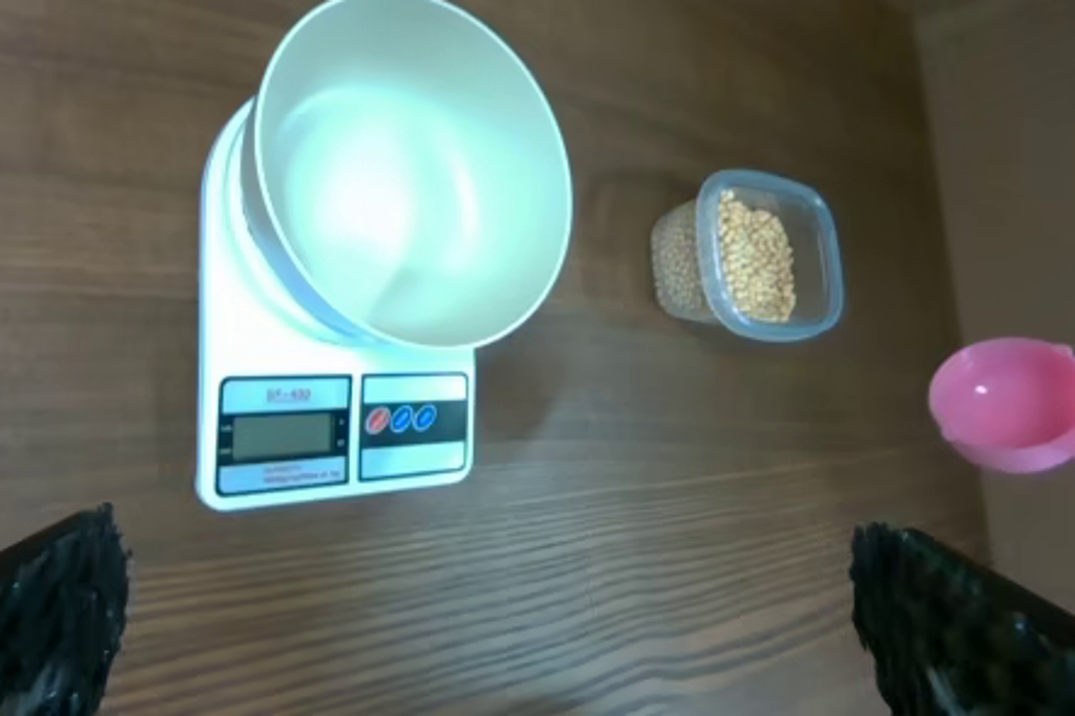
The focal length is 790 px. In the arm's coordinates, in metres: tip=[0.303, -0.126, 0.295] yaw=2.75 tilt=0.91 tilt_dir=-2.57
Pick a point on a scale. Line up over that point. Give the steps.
Scale: pixel (338, 411)
Going straight down, the gripper lands at: (79, 495)
Offset right in the image ≈ 0.110 m
Offset up in the image ≈ 0.042 m
Image right, in the arm's axes = (cos(yaw), sin(yaw)) = (cos(2.75), sin(2.75)) = (-0.924, 0.382)
Image up, in the arm's axes = (-sin(yaw), cos(yaw)) = (-0.382, -0.924)
Move = offset right × image right + offset up × image up = 0.110 × (-0.924, 0.382) + 0.042 × (-0.382, -0.924) = (-0.118, 0.003) m
New position = tip + move = (0.303, -0.126) + (-0.118, 0.003) = (0.185, -0.123) m
Length of the move = √((-0.118)² + 0.003²) = 0.118 m
Lined up already (within 0.02 m)? 0.118 ≥ 0.02, so no
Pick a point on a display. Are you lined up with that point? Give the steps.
Display: pixel (268, 435)
Going straight down, the gripper lands at: (79, 495)
Offset right in the image ≈ 0.075 m
Offset up in the image ≈ 0.029 m
Image right, in the arm's axes = (cos(yaw), sin(yaw)) = (cos(2.75), sin(2.75)) = (-0.924, 0.382)
Image up, in the arm's axes = (-sin(yaw), cos(yaw)) = (-0.382, -0.924)
Move = offset right × image right + offset up × image up = 0.075 × (-0.924, 0.382) + 0.029 × (-0.382, -0.924) = (-0.080, 0.002) m
New position = tip + move = (0.303, -0.126) + (-0.080, 0.002) = (0.223, -0.124) m
Length of the move = √((-0.080)² + 0.002²) = 0.080 m
Lined up (within 0.02 m)? 0.080 ≥ 0.02, so no
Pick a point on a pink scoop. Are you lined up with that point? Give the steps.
Pink scoop: pixel (1010, 391)
Going straight down, the gripper lands at: (79, 495)
Offset right in the image ≈ 0.413 m
Offset up in the image ≈ 0.059 m
Image right, in the arm's axes = (cos(yaw), sin(yaw)) = (cos(2.75), sin(2.75)) = (-0.924, 0.382)
Image up, in the arm's axes = (-sin(yaw), cos(yaw)) = (-0.382, -0.924)
Move = offset right × image right + offset up × image up = 0.413 × (-0.924, 0.382) + 0.059 × (-0.382, -0.924) = (-0.404, 0.103) m
New position = tip + move = (0.303, -0.126) + (-0.404, 0.103) = (-0.101, -0.023) m
Length of the move = √((-0.404)² + 0.103²) = 0.417 m
Lined up (within 0.02 m)? 0.417 ≥ 0.02, so no
